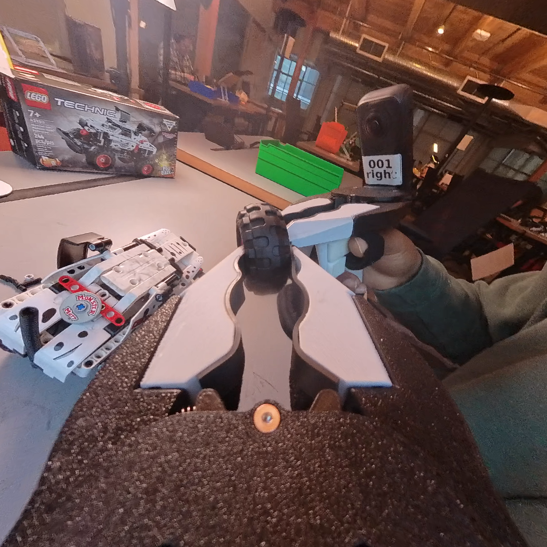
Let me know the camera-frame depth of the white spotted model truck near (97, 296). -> Somewhere near 17.8 centimeters.
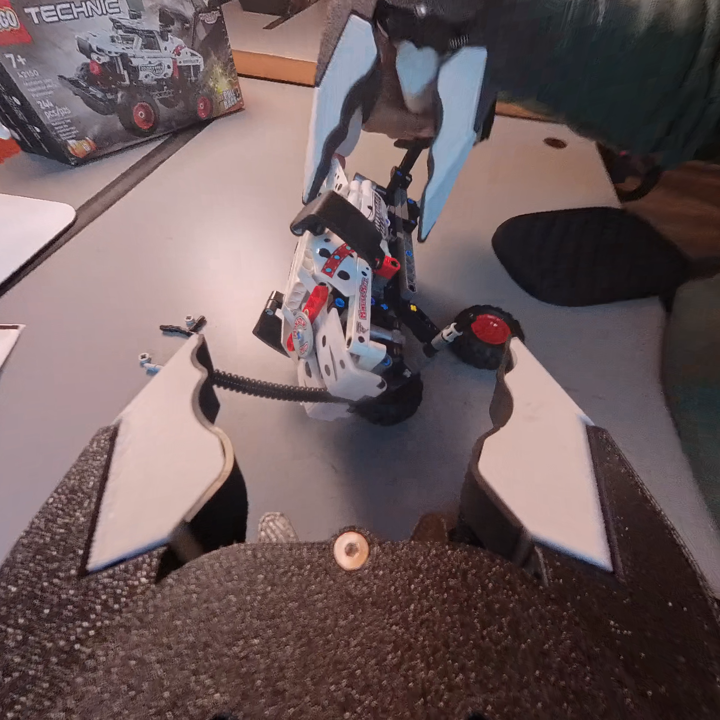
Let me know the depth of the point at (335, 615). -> Somewhere near 4.5 centimeters.
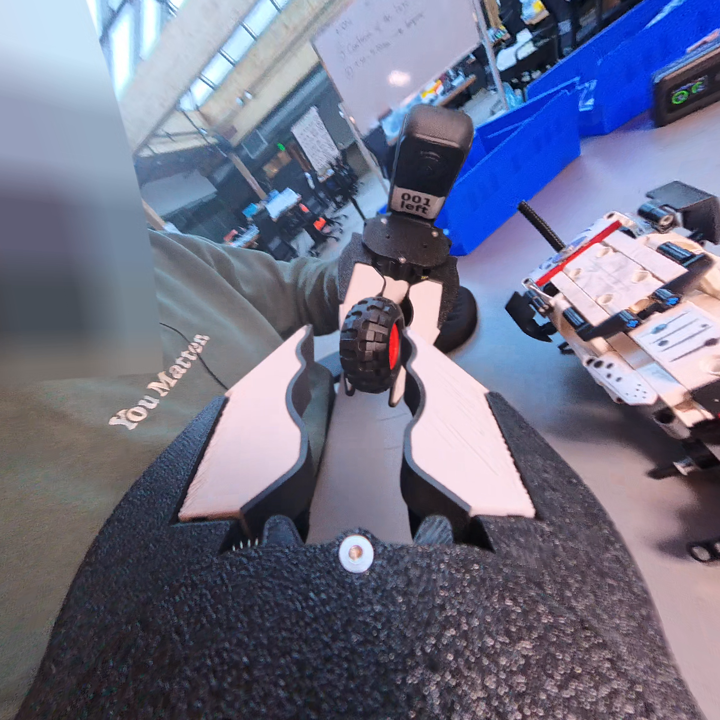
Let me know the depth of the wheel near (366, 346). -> Somewhere near 15.4 centimeters.
